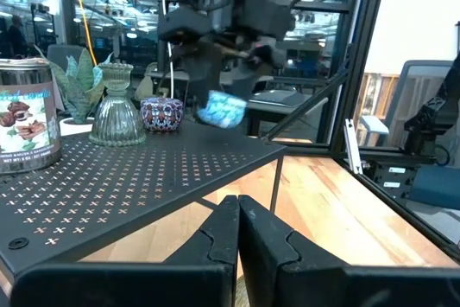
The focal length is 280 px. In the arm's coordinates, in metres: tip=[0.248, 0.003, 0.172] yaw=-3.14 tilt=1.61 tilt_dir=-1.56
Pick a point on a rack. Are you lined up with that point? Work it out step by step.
Rack: pixel (129, 186)
Going straight down, the gripper lands: below the image
Error right in the image ≈ -0.075 m
Error up in the image ≈ 0.119 m
Image right, in the arm's axes = (cos(yaw), sin(yaw)) = (cos(-3.14), sin(-3.14)) = (-1.000, -0.002)
Image up, in the arm's axes = (-sin(yaw), cos(yaw)) = (0.002, -1.000)
Move = error right × image right + error up × image up = -0.075 × (-1.000, -0.002) + 0.119 × (0.002, -1.000) = (0.075, -0.119) m
Target = tip + move = (0.248, 0.003) + (0.075, -0.119) = (0.323, -0.116) m
Distance to move = √(0.075² + (-0.119)²) = 0.141 m
Lined up (within 0.02 m)? 0.141 ≥ 0.02, so no
